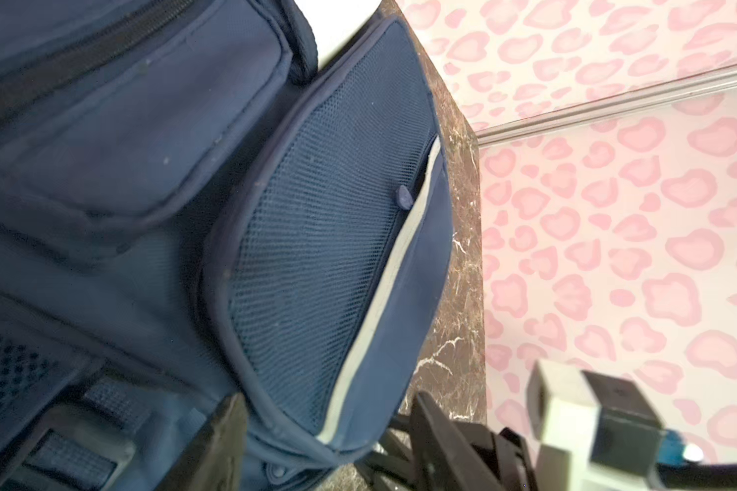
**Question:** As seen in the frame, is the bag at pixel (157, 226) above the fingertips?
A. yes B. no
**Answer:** A

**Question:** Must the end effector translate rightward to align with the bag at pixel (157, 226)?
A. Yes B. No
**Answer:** B

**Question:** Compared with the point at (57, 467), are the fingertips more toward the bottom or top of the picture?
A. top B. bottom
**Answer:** A

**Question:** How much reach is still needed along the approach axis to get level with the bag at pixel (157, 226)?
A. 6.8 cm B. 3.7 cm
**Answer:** B

